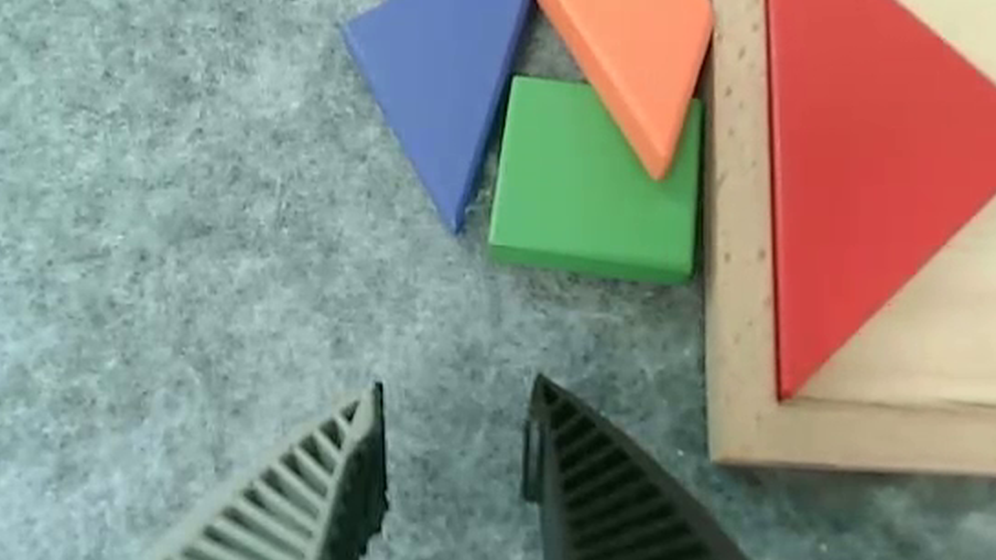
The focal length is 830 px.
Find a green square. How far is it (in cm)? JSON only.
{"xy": [597, 194], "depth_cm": 14.0}
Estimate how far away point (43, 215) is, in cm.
15.5
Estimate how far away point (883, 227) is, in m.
0.132
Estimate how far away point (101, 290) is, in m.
0.151
